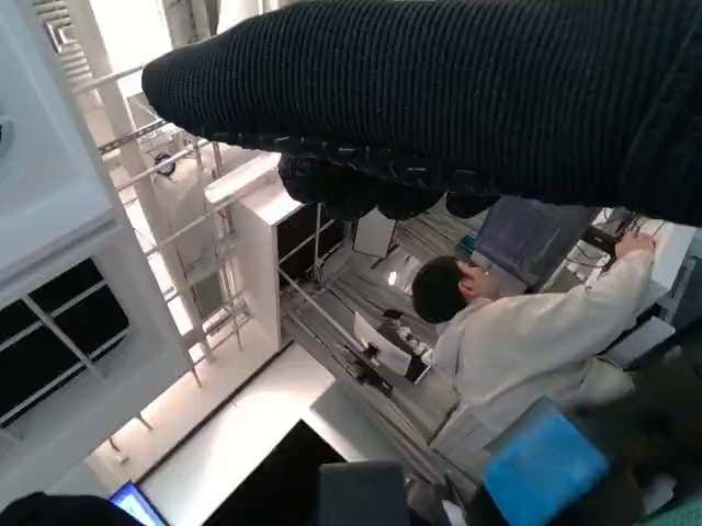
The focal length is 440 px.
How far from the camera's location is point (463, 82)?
0.061m

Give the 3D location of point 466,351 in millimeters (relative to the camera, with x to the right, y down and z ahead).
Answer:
(276, 212, 1039)

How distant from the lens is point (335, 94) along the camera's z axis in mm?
68

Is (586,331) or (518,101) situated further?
(586,331)

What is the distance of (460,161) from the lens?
0.066 meters

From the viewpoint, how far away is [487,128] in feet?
0.202

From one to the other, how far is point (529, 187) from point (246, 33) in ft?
0.172

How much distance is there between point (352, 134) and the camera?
7.0cm

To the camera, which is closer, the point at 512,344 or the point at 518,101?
the point at 518,101

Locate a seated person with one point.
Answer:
(527, 330)

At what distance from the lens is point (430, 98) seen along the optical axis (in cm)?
6.3

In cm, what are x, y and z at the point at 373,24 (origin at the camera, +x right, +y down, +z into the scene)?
(0.3, -3.4, 6.4)

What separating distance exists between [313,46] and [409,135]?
0.020 m

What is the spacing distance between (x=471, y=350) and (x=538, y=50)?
1030 millimetres

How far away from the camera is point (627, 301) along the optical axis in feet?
2.808

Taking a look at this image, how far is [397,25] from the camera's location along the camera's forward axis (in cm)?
6.3

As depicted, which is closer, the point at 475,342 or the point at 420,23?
the point at 420,23
